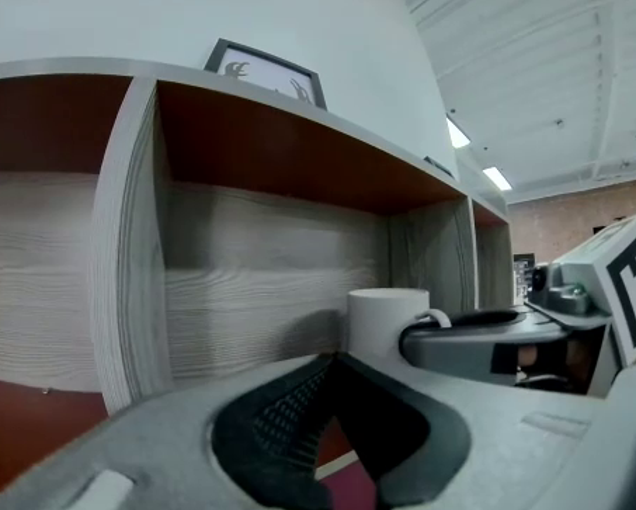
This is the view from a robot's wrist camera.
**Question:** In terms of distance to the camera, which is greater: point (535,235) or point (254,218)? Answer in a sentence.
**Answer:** Between point (254,218) and point (535,235), the one that lies farther from the camera is point (535,235).

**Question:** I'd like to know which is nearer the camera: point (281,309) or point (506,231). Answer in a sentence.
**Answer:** In the depth comparison of point (281,309) and point (506,231), the closer one is point (281,309).

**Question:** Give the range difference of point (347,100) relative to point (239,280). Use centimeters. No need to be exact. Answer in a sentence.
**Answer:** Relative to the camera, point (347,100) is deeper than point (239,280) by 9 centimeters.

